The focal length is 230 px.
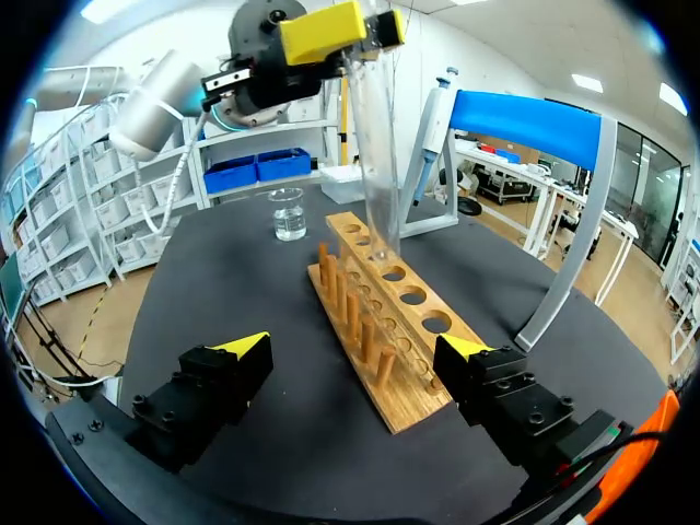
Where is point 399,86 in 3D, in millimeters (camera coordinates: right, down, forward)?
(518, -1928, 2102)

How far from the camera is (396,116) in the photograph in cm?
229.6

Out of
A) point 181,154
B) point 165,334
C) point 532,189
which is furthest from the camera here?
point 532,189

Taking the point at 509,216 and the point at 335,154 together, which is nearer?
the point at 335,154

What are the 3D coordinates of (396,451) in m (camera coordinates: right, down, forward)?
(0.034, 0.158, 0.133)

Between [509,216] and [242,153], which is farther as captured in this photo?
[509,216]

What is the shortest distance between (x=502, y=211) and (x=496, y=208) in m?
0.106

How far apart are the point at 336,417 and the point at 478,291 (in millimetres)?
244

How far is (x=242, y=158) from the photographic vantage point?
1858 millimetres

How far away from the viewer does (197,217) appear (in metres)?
0.537

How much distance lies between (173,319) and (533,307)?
509mm

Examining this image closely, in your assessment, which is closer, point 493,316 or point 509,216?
point 493,316

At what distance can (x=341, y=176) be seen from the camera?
21.31 inches

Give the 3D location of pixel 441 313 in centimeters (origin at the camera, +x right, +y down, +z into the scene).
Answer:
(6.3, 4.2, 15.5)

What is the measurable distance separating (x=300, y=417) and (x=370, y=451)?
0.067m

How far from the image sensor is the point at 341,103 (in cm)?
144.7

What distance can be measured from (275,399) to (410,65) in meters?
3.076

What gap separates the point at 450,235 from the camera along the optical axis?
41.9cm

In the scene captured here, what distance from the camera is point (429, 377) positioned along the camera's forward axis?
0.179m

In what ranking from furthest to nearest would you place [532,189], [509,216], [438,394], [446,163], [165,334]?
[532,189], [509,216], [446,163], [165,334], [438,394]

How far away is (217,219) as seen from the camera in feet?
1.693

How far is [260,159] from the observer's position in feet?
6.135

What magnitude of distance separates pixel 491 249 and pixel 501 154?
1840 mm
